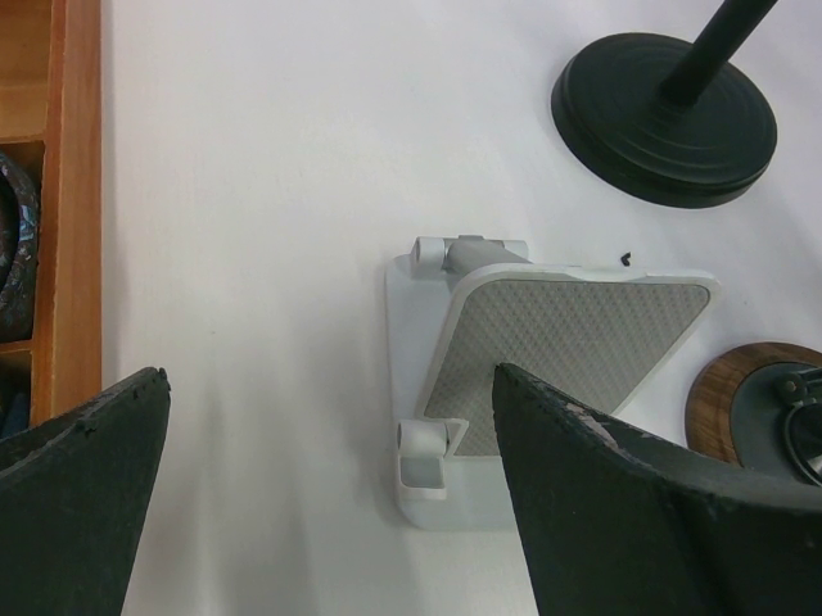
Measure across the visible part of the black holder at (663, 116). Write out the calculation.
True span: about 11.4 cm
Edges: (552, 106), (768, 104)
Apparent span = sqrt((768 - 552)^2 + (106 - 104)^2) = 216 px
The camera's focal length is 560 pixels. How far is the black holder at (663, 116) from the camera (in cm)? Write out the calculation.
Distance from the camera = focal length * true span / apparent span = 560 * 11.4 / 216 = 29.6 cm
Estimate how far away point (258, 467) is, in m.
0.199
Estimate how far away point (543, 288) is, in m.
0.125
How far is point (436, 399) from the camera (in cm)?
16.2
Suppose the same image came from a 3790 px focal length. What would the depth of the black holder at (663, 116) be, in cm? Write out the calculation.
Distance from the camera = focal length * true span / apparent span = 3790 * 11.4 / 216 = 200.0 cm
